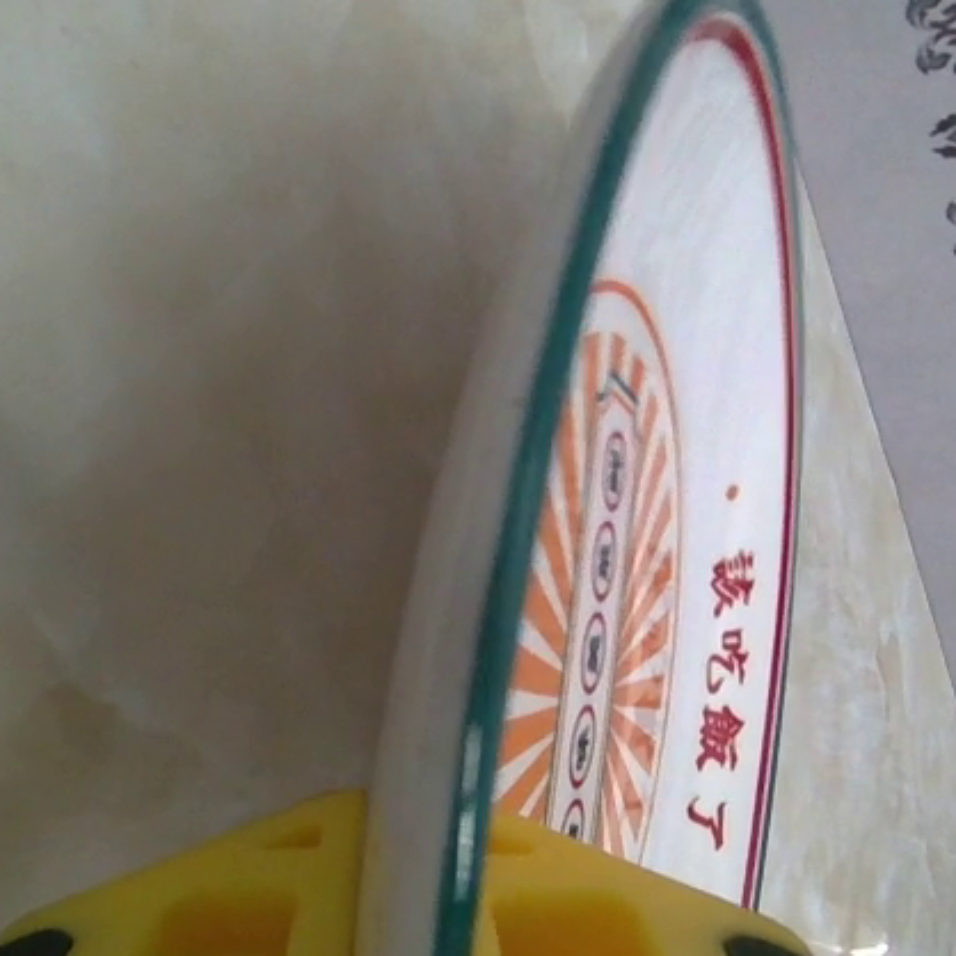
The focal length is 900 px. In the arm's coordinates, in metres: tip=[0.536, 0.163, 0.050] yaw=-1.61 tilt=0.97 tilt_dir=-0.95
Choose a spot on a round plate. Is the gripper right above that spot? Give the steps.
Round plate: at (591, 659)
Spot straight below the gripper: (213, 792)
Offset right in the picture ≈ 0.054 m
Offset up in the picture ≈ 0.015 m
Picture right, in the arm's axes = (cos(yaw), sin(yaw)) = (cos(-1.61), sin(-1.61)) = (-0.039, -0.999)
Picture up, in the arm's axes = (-sin(yaw), cos(yaw)) = (0.999, -0.039)
Move = offset right × picture right + offset up × picture up = 0.054 × (-0.039, -0.999) + 0.015 × (0.999, -0.039) = (0.013, -0.055) m
Target = tip + move = (0.536, 0.163) + (0.013, -0.055) = (0.549, 0.108) m
Length of the move = √(0.013² + (-0.055)²) = 0.057 m
Lined up (within 0.02 m)? 0.057 ≥ 0.02, so no
